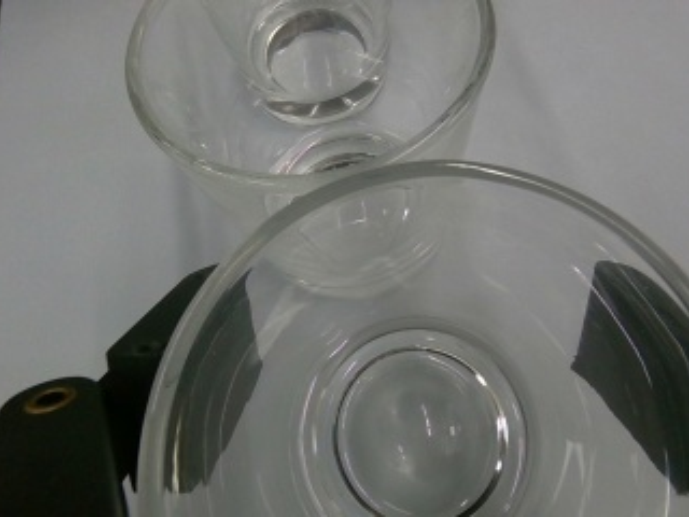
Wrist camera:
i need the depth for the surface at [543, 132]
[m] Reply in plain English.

0.175 metres or so.

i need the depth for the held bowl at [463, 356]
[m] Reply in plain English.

0.132 metres or so.

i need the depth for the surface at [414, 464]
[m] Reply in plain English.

0.117 metres or so.

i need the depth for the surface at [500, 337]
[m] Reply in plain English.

0.135 metres or so.

